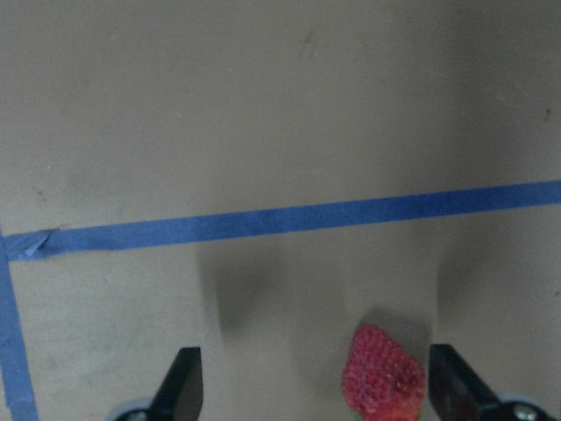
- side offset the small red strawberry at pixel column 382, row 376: 2.5 cm to the right
